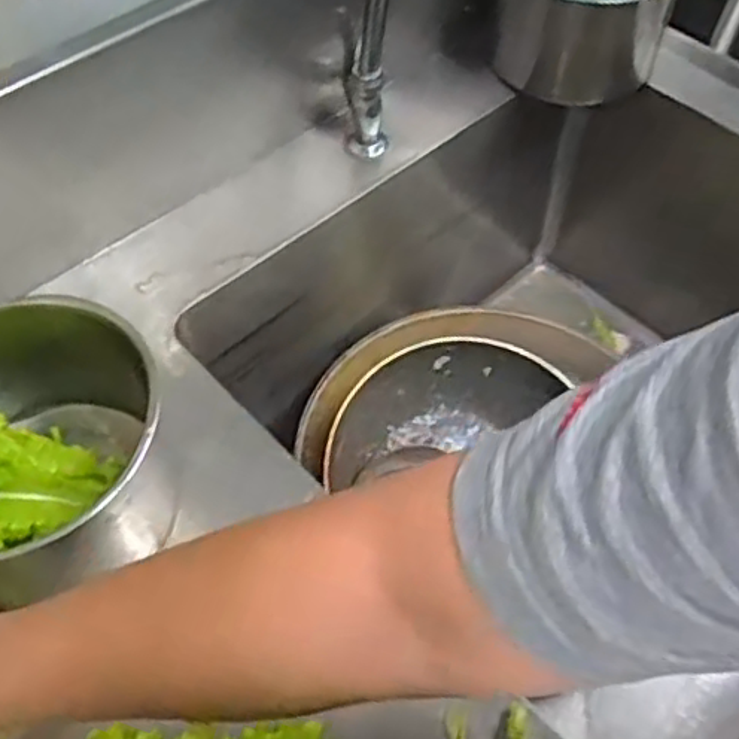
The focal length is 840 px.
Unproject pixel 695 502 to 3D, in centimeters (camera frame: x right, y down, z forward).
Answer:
(9.6, 3.9, 25.5)

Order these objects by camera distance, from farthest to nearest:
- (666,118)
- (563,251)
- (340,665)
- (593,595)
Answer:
(563,251) > (666,118) > (340,665) > (593,595)

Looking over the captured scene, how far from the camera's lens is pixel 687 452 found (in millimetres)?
258

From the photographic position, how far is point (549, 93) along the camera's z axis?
782mm

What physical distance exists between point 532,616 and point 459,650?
4.0 centimetres

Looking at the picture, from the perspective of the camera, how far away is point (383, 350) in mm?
879

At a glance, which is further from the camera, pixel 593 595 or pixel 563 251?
pixel 563 251

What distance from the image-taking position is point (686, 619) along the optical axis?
0.867 feet

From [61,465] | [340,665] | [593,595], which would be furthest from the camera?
[61,465]

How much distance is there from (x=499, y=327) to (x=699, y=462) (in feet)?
2.14

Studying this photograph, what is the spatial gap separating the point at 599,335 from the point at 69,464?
0.69 m

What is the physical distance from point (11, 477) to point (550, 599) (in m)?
0.34

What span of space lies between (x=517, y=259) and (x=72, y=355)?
2.199ft

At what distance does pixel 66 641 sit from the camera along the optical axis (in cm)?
35.2

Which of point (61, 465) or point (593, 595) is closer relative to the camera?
point (593, 595)

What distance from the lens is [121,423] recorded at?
0.60m

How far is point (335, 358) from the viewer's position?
0.88 meters

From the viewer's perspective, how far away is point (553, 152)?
923 mm

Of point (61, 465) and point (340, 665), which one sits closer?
point (340, 665)

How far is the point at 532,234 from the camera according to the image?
1.05m

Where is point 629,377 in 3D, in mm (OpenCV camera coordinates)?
(91, 3, 299)

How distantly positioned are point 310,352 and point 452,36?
34.0 centimetres

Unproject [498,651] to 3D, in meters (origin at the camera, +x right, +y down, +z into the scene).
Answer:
(0.046, 0.101, 0.306)
